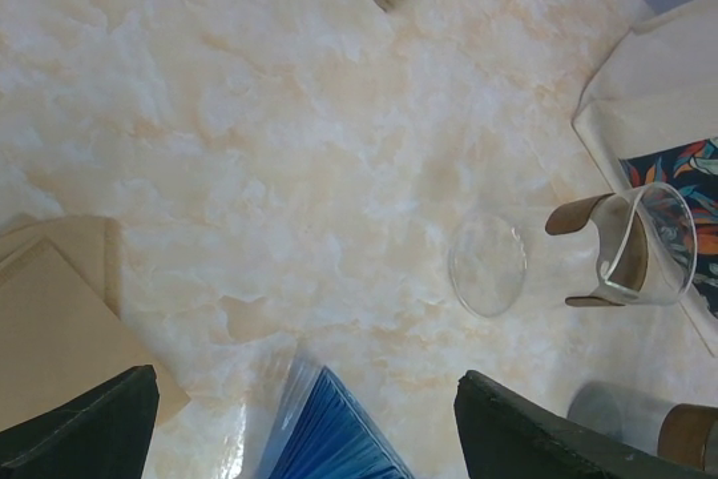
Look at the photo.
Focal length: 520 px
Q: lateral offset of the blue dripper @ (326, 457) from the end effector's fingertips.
Right: 0.014 meters.
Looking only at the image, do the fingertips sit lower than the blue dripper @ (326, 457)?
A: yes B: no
B
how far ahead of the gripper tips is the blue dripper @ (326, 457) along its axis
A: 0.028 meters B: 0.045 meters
B
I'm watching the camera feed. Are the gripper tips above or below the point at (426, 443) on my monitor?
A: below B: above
B
